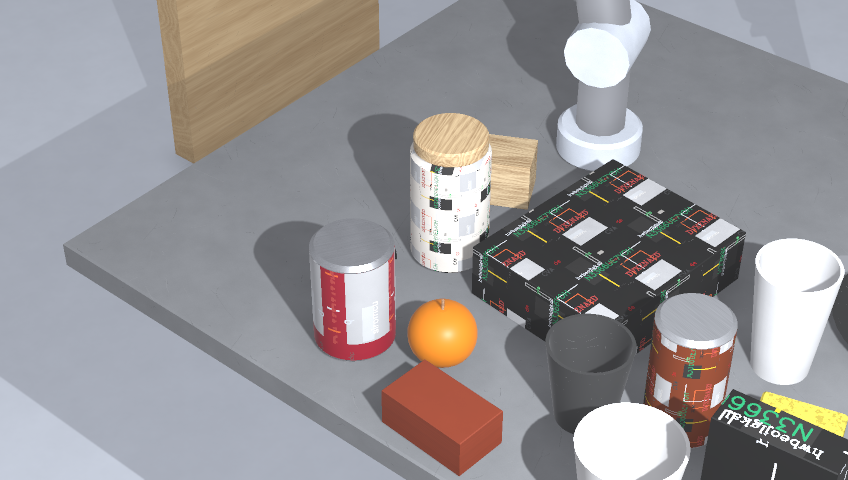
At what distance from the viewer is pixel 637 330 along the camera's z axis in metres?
1.338

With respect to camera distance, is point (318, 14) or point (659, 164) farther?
point (318, 14)

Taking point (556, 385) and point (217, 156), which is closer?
point (556, 385)

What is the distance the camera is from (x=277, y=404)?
246.4cm

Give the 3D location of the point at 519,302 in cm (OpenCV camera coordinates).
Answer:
(8.6, 5.6, 137.3)

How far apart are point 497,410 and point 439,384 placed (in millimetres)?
56

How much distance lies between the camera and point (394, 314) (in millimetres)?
1350

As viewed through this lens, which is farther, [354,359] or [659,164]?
[659,164]

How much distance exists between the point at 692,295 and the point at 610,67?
0.338 metres

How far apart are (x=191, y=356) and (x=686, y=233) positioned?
132.7 centimetres

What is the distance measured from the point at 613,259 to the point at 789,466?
36.0 cm

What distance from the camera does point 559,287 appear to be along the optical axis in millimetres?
1342

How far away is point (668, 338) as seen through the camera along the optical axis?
120.2 cm

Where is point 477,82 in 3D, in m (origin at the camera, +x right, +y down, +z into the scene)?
(0.060, -0.177, 1.705)

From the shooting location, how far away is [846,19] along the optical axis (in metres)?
3.411

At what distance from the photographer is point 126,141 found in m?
3.037

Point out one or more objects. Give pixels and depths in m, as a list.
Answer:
- jar (449, 191): 1.379 m
- block (512, 171): 1.498 m

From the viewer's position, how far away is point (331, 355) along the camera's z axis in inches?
53.14
